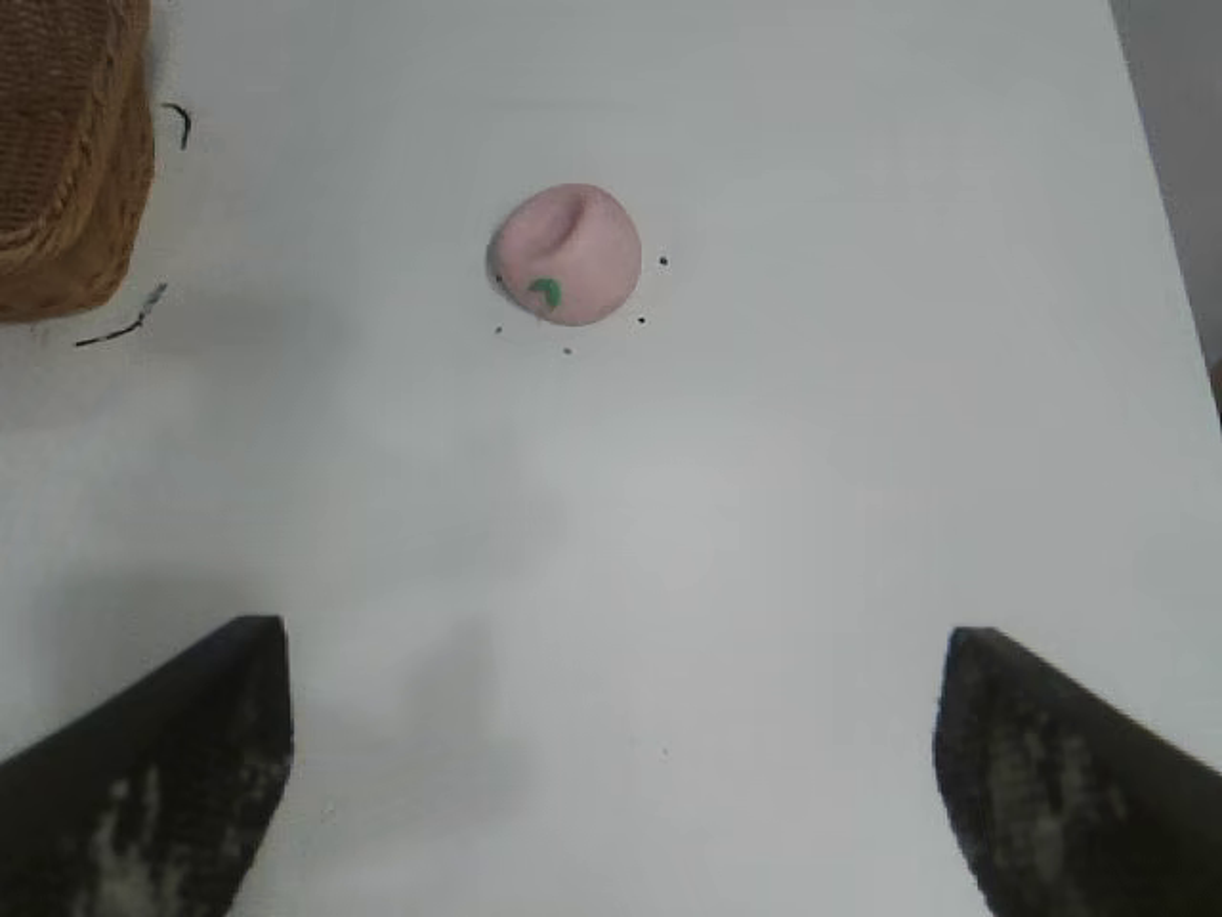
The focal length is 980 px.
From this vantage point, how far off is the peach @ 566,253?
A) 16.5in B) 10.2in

A) 16.5in

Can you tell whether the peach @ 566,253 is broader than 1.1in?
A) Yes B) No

A) Yes

